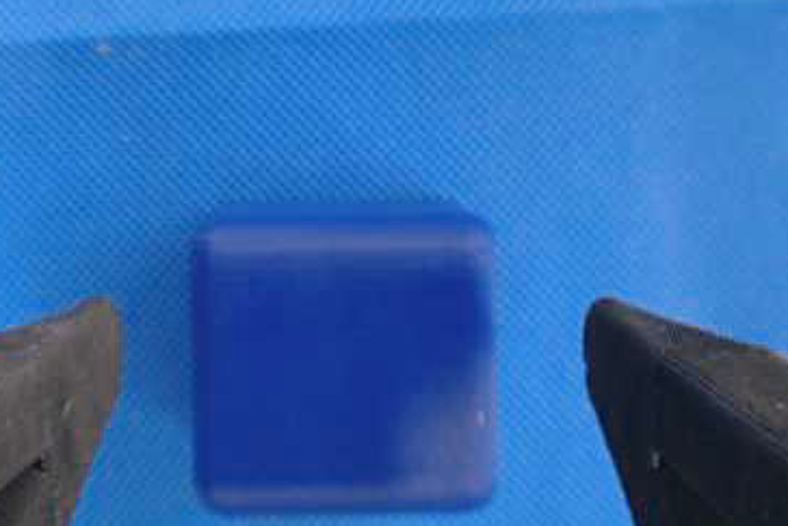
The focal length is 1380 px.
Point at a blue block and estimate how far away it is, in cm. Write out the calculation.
Position in the image: (347, 362)
Endpoints: (194, 362), (497, 357)
Apparent size = sqrt((497 - 194)^2 + (362 - 357)^2) = 303 px
True size ≈ 4.0 cm
Depth = focal length * true size / apparent size = 1380 * 4.0 / 303 = 18.2 cm
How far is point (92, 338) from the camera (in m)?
0.15
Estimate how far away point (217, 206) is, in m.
0.22
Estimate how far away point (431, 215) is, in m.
0.19
